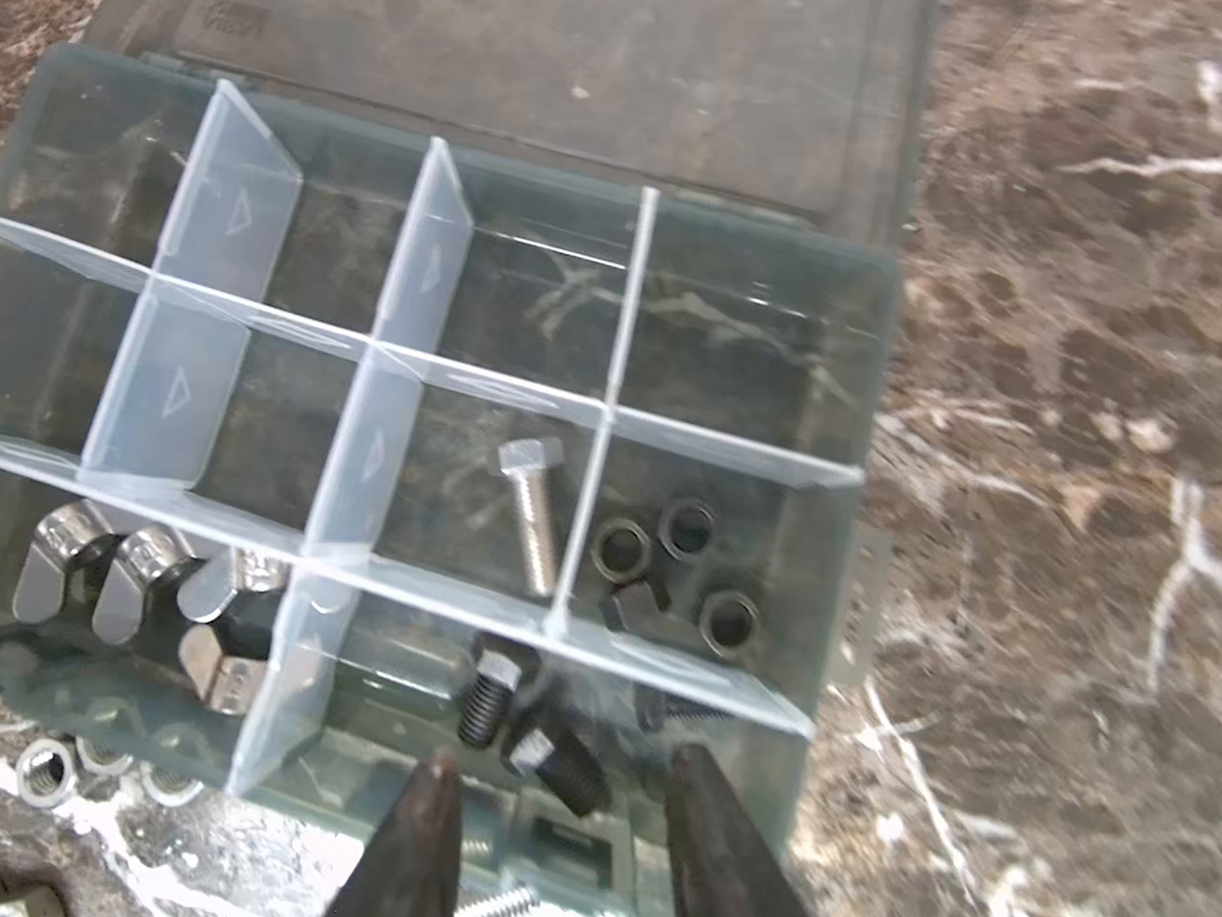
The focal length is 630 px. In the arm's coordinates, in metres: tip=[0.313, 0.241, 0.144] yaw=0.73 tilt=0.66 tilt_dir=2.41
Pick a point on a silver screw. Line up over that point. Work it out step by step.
Silver screw: at (534, 520)
Going straight down, the gripper lands at: (587, 649)
Gap right in the image ≈ -0.017 m
Gap up in the image ≈ 0.042 m
Image right, in the arm's axes = (cos(yaw), sin(yaw)) = (cos(0.73), sin(0.73)) = (0.745, 0.667)
Image up, in the arm's axes = (-sin(yaw), cos(yaw)) = (-0.667, 0.745)
Move = gap right · image right + gap up · image up = -0.017 · (0.745, 0.667) + 0.042 · (-0.667, 0.745) = (-0.041, 0.020) m
New position = tip + move = (0.313, 0.241) + (-0.041, 0.020) = (0.272, 0.261) m
Length of the move = √((-0.041)² + 0.020²) = 0.046 m
Lined up already (within 0.02 m)? 0.046 ≥ 0.02, so no
